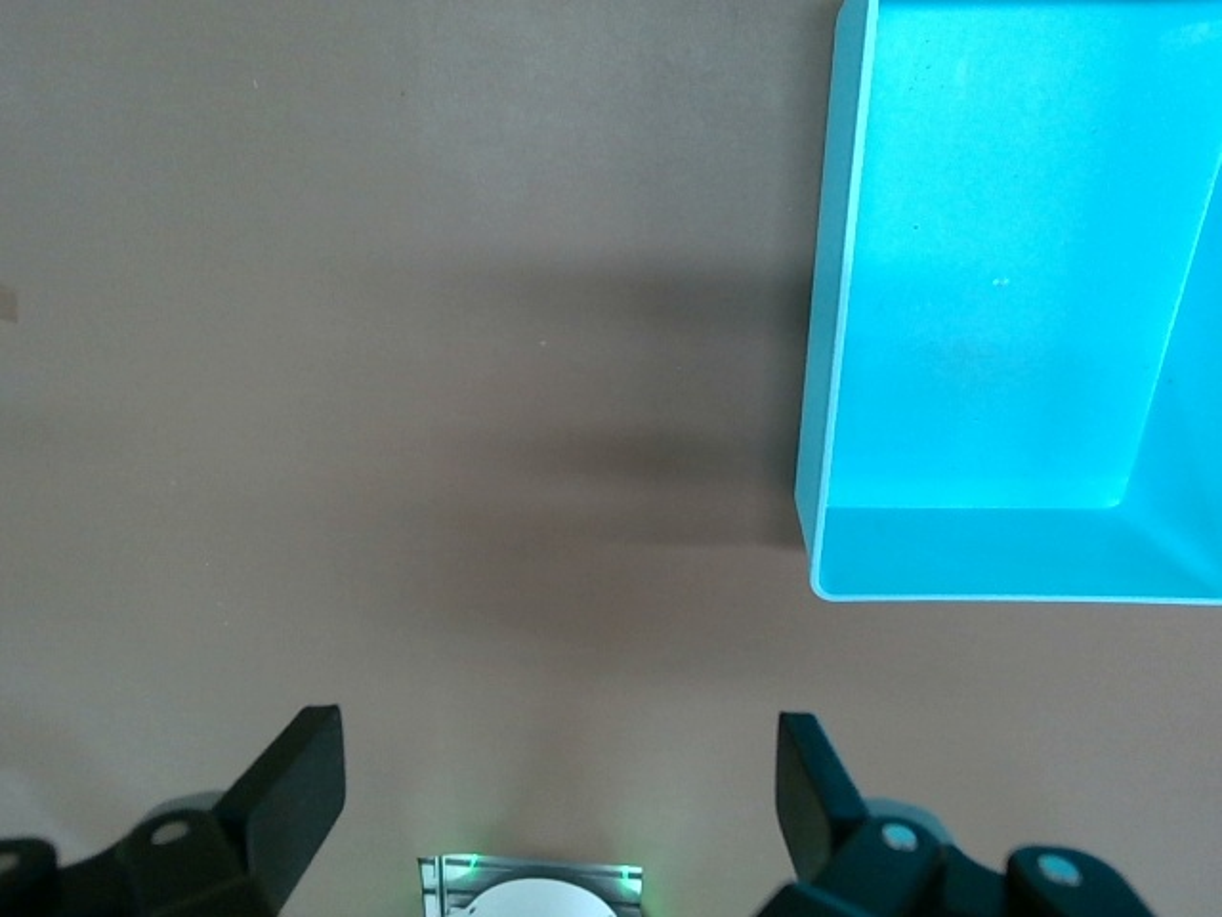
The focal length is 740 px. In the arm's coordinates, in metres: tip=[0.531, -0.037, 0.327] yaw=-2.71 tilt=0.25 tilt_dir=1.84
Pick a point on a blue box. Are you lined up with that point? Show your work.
Blue box: at (1012, 411)
Where the gripper would land: (613, 370)
Gap right in the picture ≈ 0.259 m
Gap up in the picture ≈ -0.028 m
Picture right, in the arm's axes = (cos(yaw), sin(yaw)) = (cos(-2.71), sin(-2.71)) = (-0.908, -0.418)
Picture up, in the arm's axes = (-sin(yaw), cos(yaw)) = (0.418, -0.908)
Move = gap right × picture right + gap up × picture up = 0.259 × (-0.908, -0.418) + (-0.028) × (0.418, -0.908) = (-0.247, -0.083) m
New position = tip + move = (0.531, -0.037) + (-0.247, -0.083) = (0.284, -0.120) m
Distance to move = √((-0.247)² + (-0.083)²) = 0.261 m
Lined up (within 0.02 m)? 0.261 ≥ 0.02, so no
